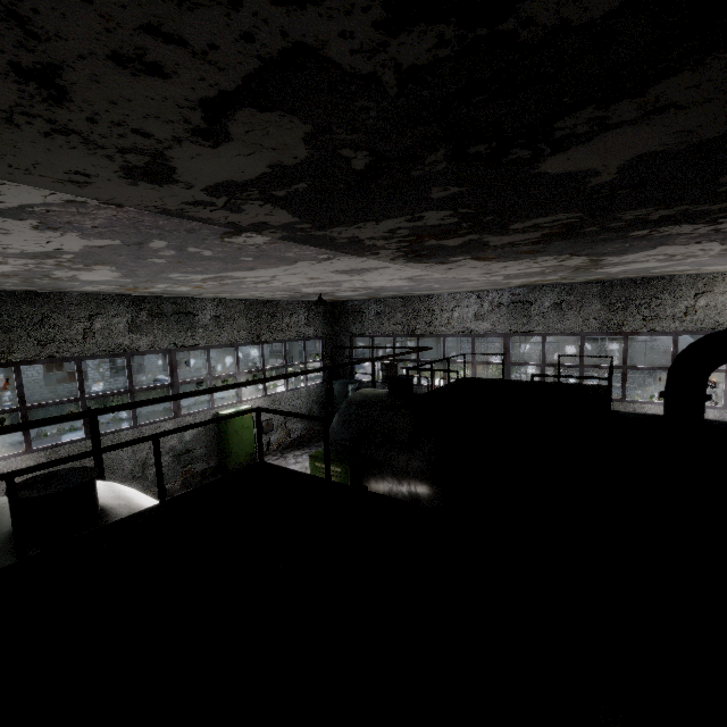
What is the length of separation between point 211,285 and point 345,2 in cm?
955

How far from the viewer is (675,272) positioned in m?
10.8

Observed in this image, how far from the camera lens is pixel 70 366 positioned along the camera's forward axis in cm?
4088

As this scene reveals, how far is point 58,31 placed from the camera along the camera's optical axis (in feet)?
4.49

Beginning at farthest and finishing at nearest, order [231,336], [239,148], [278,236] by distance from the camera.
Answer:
[231,336]
[278,236]
[239,148]

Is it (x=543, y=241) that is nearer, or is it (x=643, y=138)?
(x=643, y=138)

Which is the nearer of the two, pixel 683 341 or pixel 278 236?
pixel 278 236

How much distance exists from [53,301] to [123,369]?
146 ft

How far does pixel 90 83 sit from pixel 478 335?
15.2 metres

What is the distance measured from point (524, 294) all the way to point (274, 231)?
12.4 metres

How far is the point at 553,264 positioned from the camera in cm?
816

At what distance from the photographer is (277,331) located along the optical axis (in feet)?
54.5

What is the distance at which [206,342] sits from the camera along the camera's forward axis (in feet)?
45.1

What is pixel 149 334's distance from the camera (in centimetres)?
1206

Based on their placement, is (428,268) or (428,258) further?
(428,268)

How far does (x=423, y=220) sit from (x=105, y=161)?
300cm

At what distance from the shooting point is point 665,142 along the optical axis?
96.8 inches

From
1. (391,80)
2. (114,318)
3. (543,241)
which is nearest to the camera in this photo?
(391,80)

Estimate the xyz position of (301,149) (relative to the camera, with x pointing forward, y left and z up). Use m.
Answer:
(2.37, 0.40, 1.39)

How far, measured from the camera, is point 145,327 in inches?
471

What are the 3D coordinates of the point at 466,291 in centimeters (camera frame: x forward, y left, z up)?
(1549, -438, 307)

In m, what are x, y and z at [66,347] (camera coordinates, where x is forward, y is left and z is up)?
(10.26, 8.38, 0.46)

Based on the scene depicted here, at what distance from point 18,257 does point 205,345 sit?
850cm
